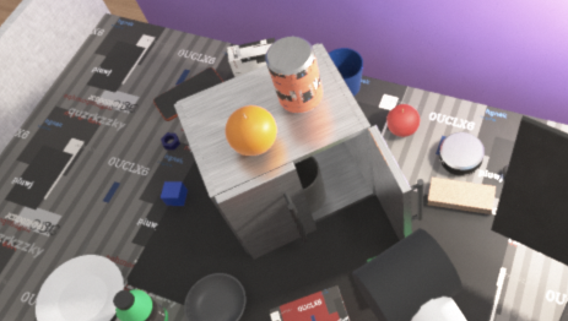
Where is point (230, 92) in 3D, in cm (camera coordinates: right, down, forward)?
(-8.8, -11.5, 103.6)

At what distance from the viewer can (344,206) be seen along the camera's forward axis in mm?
1146

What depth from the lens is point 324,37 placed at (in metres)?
1.44

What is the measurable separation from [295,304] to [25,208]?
2.019ft

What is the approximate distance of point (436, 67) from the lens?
136.2 cm

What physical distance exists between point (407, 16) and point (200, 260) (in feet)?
2.13

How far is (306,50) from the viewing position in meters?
0.91

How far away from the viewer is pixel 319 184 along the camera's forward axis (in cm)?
109.9

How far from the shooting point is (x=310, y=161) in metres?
1.12

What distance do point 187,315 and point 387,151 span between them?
1.512 ft

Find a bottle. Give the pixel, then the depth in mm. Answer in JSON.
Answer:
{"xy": [140, 311], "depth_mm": 1029}

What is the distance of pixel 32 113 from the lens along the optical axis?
1415 mm

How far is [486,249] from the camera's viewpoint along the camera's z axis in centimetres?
106.2

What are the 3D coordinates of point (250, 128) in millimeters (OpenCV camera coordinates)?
(-47, -48, 908)
